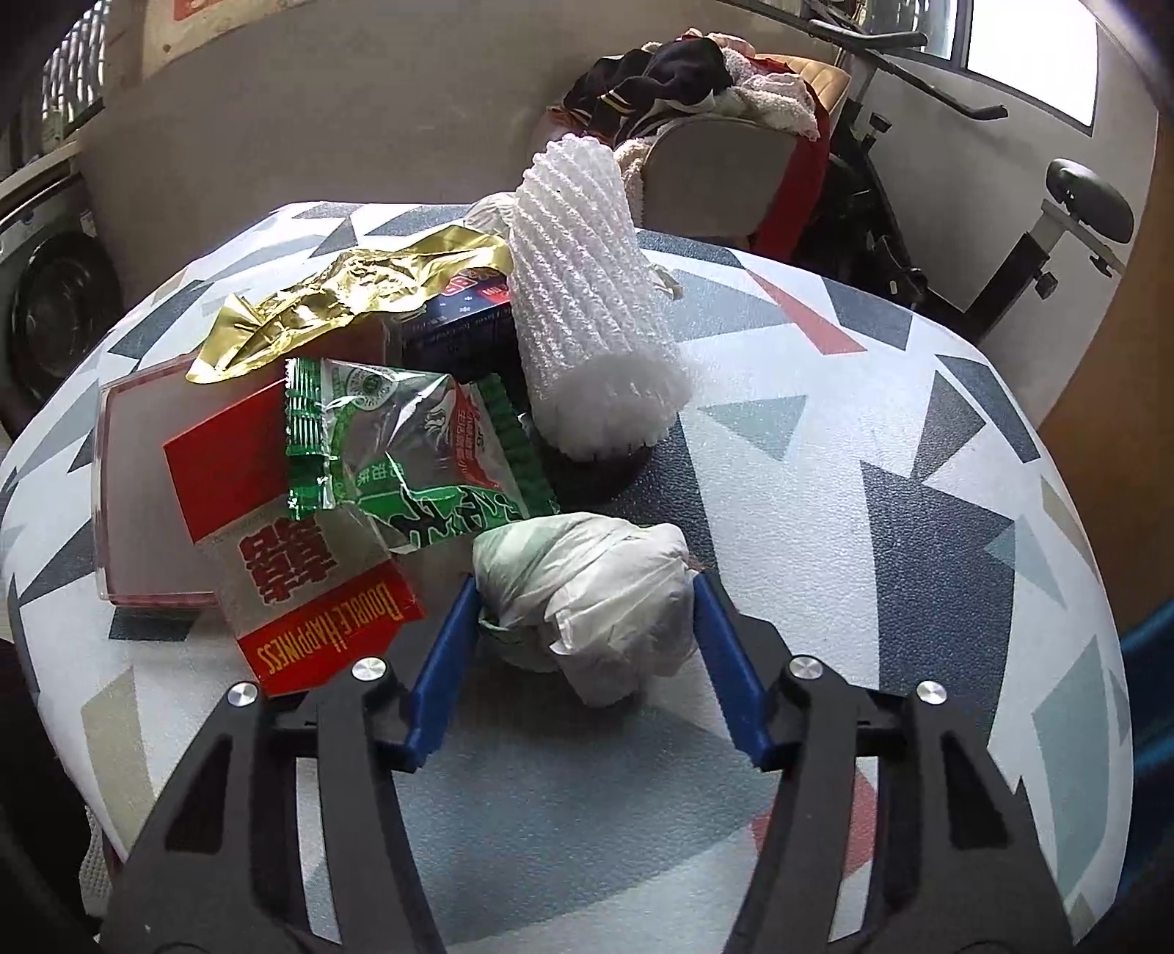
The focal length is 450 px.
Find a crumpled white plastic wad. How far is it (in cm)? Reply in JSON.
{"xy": [588, 588], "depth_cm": 10.4}
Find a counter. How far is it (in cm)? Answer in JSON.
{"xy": [918, 456], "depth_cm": 20.3}
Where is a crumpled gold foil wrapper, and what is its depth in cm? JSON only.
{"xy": [345, 301], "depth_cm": 12.8}
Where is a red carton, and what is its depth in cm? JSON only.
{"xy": [294, 558], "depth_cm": 10.2}
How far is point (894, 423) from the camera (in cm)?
22.0
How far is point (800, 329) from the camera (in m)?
0.281
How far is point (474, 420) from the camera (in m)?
0.143
